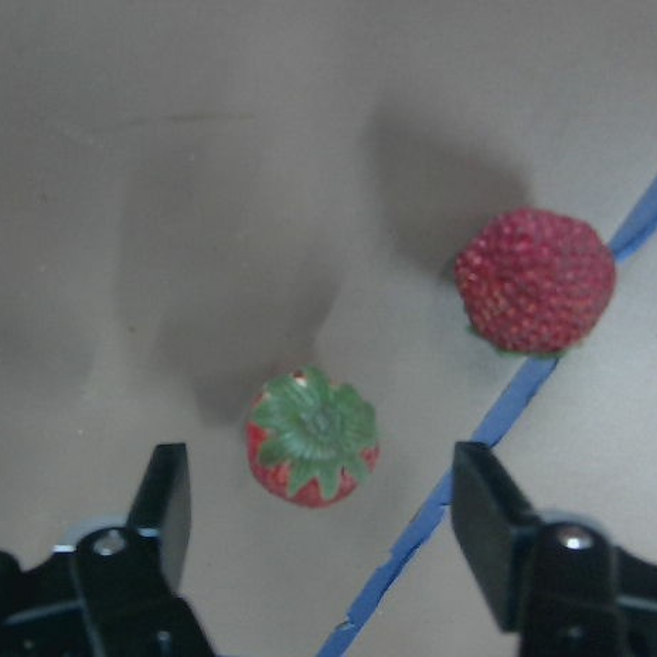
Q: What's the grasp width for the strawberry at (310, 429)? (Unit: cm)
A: 3.5
